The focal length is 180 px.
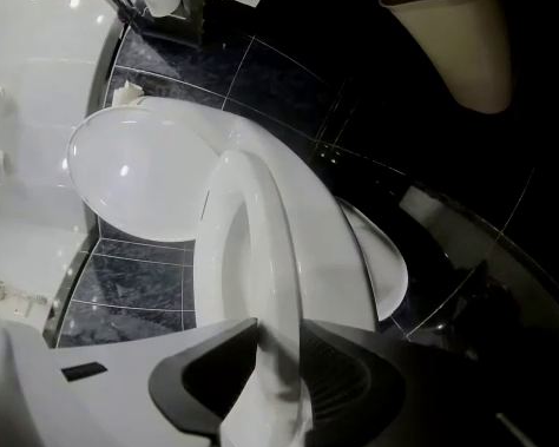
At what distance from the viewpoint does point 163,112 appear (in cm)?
31.5

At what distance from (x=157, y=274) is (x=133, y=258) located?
0.13 m

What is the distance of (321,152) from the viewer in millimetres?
715

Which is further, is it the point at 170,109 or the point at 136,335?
the point at 136,335

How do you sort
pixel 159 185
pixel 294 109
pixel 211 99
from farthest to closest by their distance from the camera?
pixel 294 109
pixel 211 99
pixel 159 185

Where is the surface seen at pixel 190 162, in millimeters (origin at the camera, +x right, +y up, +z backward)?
(-209, 145, -384)

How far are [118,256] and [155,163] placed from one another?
0.52m

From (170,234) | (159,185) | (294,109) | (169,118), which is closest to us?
(169,118)

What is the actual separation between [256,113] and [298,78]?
0.699ft

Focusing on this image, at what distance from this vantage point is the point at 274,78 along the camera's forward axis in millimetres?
541

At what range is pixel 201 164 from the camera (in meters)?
0.39

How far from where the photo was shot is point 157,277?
0.62 meters

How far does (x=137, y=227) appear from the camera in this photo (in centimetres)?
43.5

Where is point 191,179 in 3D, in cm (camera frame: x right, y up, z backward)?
(-21.4, 10.8, -40.5)

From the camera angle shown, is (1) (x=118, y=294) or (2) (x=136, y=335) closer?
(2) (x=136, y=335)

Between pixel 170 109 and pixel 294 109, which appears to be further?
pixel 294 109

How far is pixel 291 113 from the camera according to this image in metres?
0.64

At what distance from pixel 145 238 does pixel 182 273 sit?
0.30 metres

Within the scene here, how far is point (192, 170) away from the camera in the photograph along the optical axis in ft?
1.29

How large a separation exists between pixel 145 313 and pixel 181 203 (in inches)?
16.28

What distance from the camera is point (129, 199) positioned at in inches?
15.70

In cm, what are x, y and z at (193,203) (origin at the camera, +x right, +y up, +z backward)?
(-22.1, 5.3, -43.4)

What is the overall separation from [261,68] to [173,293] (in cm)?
88.1
